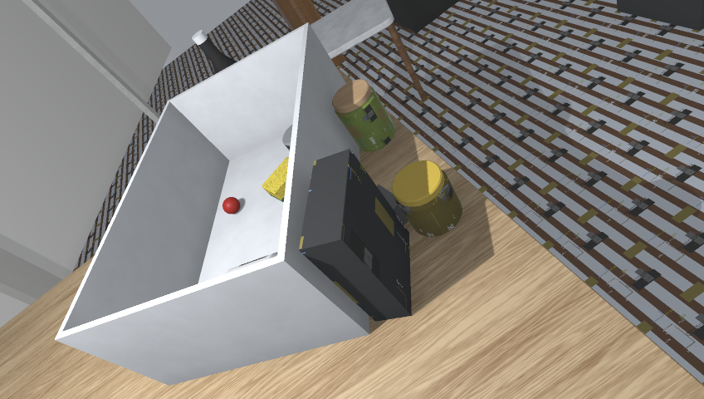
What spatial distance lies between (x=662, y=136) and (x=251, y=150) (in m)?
1.308

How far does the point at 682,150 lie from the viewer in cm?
131.3

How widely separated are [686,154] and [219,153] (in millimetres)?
1398

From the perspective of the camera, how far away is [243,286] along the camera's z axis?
51.3cm

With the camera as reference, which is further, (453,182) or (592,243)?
(592,243)

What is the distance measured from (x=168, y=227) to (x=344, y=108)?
1.426 ft

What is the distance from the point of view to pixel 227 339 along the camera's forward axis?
62.0cm

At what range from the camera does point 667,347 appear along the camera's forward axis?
3.388ft

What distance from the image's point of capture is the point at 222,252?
911 millimetres

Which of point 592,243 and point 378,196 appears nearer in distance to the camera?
point 378,196

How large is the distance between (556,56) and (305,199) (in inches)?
66.72

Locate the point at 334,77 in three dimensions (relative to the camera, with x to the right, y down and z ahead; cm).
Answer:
(-3.9, -26.5, 91.5)

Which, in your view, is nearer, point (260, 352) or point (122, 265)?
point (260, 352)

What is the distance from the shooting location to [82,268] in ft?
3.882

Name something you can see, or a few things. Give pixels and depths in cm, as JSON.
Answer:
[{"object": "jar", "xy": [364, 115], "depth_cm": 80.1}, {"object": "ball", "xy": [231, 205], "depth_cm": 94.9}, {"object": "box", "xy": [357, 238], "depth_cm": 50.7}]

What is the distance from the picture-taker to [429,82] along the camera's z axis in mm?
2165

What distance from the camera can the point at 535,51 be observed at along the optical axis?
191.6cm

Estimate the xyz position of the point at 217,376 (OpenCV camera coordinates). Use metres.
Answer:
(-0.229, 0.299, 0.712)
